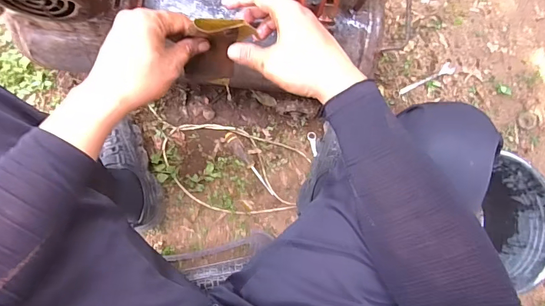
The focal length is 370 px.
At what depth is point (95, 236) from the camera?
42.0 cm

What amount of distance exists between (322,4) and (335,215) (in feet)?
1.123

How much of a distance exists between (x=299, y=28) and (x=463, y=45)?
78.3 cm

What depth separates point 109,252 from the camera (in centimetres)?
42.4

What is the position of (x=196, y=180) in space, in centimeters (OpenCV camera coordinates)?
(-17.7, 6.5, 85.4)

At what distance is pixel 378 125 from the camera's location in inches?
13.40

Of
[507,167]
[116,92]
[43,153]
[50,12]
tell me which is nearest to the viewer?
[43,153]

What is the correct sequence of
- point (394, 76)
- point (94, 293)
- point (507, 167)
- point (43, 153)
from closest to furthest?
1. point (43, 153)
2. point (94, 293)
3. point (507, 167)
4. point (394, 76)

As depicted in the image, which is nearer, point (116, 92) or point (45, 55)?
point (116, 92)

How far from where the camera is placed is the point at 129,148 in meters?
0.757

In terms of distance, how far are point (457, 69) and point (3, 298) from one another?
1.011 m

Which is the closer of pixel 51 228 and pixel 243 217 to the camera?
pixel 51 228

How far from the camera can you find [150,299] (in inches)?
16.65

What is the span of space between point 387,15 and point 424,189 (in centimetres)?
76.9

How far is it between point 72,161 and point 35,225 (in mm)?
60

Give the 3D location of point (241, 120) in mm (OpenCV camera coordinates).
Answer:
(-77, -80, 897)

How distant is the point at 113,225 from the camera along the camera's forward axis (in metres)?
0.445

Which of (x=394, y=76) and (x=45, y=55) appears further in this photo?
(x=394, y=76)

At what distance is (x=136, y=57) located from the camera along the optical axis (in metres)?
0.359

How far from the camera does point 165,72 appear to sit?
0.376 metres

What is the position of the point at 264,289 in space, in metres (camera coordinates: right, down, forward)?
(-0.009, 0.163, 0.437)

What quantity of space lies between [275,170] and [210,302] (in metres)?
0.465

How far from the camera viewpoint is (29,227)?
29.5cm
